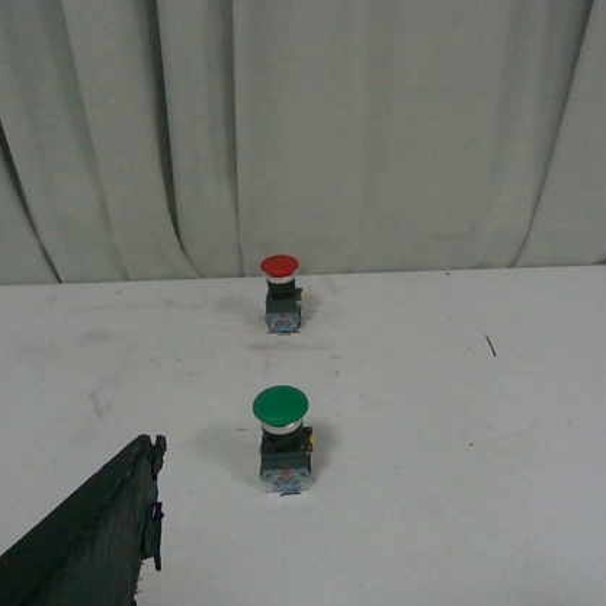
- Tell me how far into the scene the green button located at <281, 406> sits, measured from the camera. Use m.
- 0.398 m
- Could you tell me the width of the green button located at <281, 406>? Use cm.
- 3.7 cm
